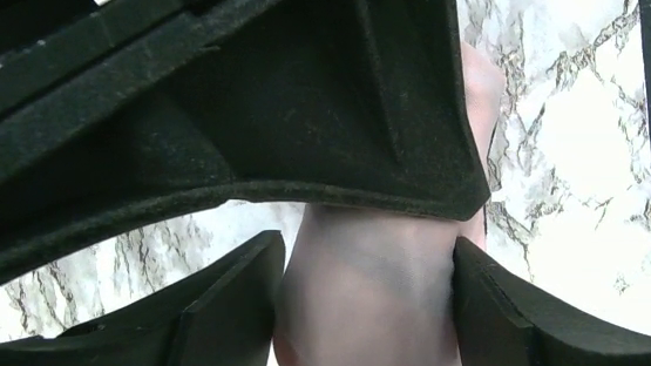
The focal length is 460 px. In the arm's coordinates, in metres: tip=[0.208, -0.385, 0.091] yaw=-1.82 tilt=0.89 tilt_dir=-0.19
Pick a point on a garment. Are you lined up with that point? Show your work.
Garment: pixel (364, 332)
Going straight down, the gripper lands at: (358, 248)
Offset right in the image ≈ 0.005 m
Offset up in the image ≈ -0.016 m
Image right, in the arm's axes = (cos(yaw), sin(yaw)) = (cos(-1.82), sin(-1.82)) = (-0.247, -0.969)
Image up, in the arm's axes = (-sin(yaw), cos(yaw)) = (0.969, -0.247)
Move = offset right × image right + offset up × image up = 0.005 × (-0.247, -0.969) + (-0.016) × (0.969, -0.247) = (-0.017, -0.001) m
Goal = tip + move = (0.208, -0.385) + (-0.017, -0.001) = (0.191, -0.386) m
Length of the move = √((-0.017)² + (-0.001)²) = 0.017 m
Lined up (within 0.02 m)? 0.017 < 0.02, so yes
